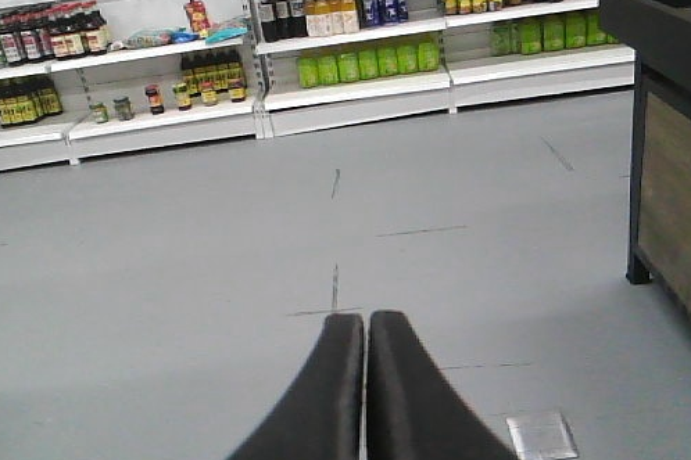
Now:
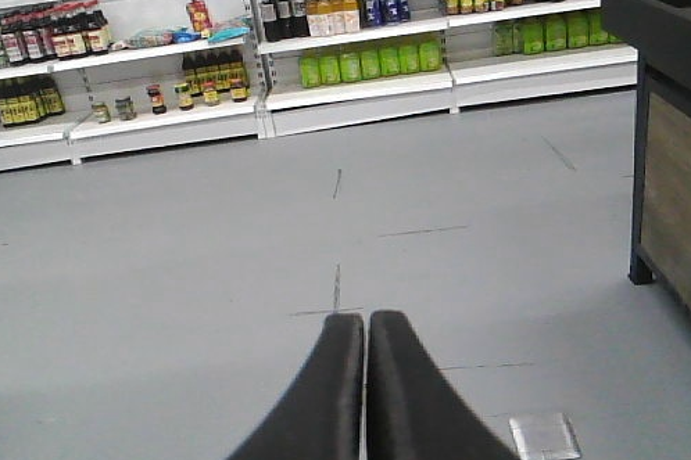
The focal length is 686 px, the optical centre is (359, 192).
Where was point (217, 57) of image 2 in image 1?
[215, 57]
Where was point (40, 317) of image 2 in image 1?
[39, 318]
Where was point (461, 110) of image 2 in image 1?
[459, 110]
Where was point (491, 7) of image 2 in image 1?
[489, 7]
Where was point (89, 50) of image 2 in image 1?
[87, 50]
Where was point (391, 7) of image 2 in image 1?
[390, 7]
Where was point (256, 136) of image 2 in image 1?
[254, 136]
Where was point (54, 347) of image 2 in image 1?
[53, 347]
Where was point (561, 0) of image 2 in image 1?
[559, 0]
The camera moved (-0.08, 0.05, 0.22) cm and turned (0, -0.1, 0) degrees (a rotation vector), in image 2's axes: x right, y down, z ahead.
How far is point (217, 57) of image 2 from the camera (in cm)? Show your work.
Match in image 1: (215, 57)
Lens distortion: small
Without the rotation = (215, 57) rotated by (0, 0.1, 0) degrees = (216, 57)
Disparity in x = 216 - 217 = -1 px, too small to triangulate
Depth by eye ≈ 344.6 cm
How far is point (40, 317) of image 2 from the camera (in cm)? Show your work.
Match in image 1: (39, 318)
Lens distortion: small
Without the rotation = (39, 318) rotated by (0, 0.1, 0) degrees = (40, 318)
Disparity in y = 318 - 317 = 1 px, too small to triangulate
Depth by eye ≈ 201.4 cm
